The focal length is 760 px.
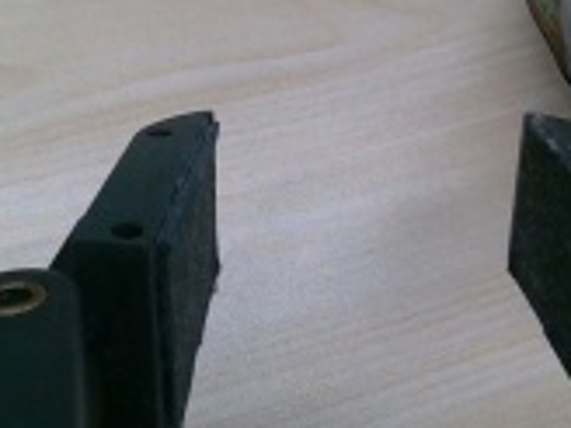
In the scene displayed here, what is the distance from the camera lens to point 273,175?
0.530 ft

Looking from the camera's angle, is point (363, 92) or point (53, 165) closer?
point (53, 165)

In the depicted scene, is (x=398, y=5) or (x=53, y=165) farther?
(x=398, y=5)

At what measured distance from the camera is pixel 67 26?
0.18 m

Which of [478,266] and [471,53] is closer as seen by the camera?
[478,266]

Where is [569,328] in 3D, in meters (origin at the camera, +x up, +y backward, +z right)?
(-0.015, -0.096, 0.036)

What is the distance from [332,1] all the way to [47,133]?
80 mm

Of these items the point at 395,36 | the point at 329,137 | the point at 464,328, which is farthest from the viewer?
the point at 395,36

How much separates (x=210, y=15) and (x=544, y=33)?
0.09 metres

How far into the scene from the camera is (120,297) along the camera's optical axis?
0.258ft

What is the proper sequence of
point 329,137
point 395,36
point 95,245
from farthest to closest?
point 395,36
point 329,137
point 95,245

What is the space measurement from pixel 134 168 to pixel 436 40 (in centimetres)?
12.1

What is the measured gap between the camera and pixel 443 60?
187mm

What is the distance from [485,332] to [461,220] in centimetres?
2.6

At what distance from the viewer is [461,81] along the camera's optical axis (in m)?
0.18

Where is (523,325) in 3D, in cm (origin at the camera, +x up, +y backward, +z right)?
(-2.2, -15.1, 4.8)

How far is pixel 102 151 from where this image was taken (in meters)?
0.16

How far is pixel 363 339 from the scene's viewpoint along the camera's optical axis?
0.476 feet

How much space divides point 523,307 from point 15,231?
101 millimetres

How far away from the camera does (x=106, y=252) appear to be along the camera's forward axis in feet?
0.25

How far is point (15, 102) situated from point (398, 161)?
0.275 ft

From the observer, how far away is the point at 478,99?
0.597ft

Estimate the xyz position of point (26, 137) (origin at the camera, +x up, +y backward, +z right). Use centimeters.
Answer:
(1.6, -15.8, -5.3)
